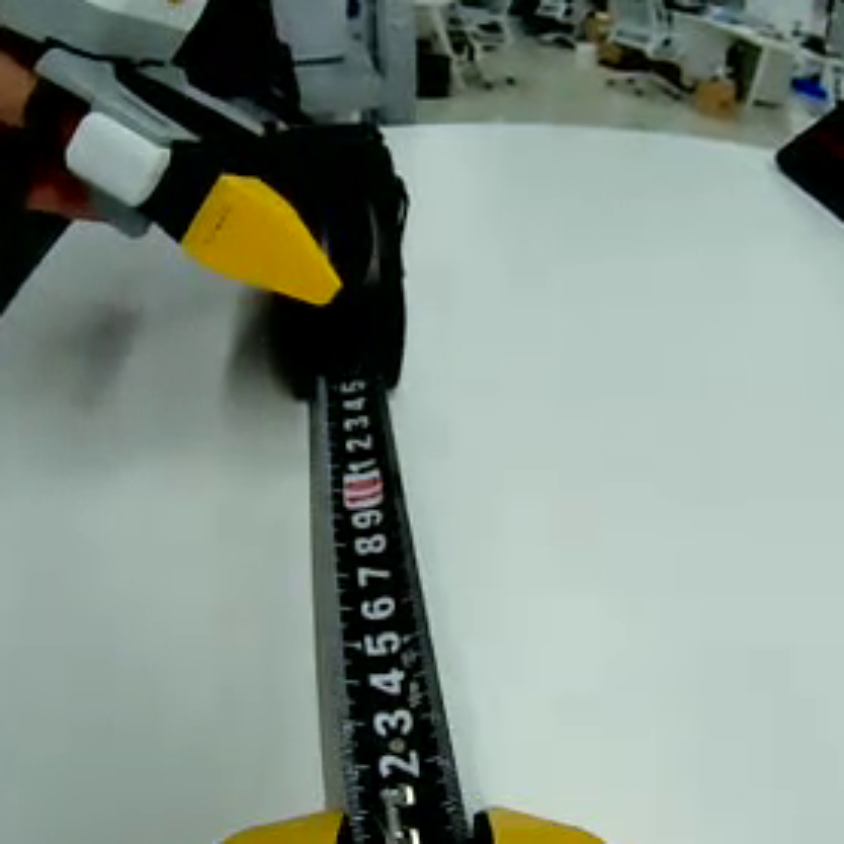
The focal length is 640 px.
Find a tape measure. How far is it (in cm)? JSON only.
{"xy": [377, 648], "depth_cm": 15.0}
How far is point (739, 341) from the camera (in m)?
0.261
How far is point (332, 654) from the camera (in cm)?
15.6
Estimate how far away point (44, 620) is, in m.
0.172
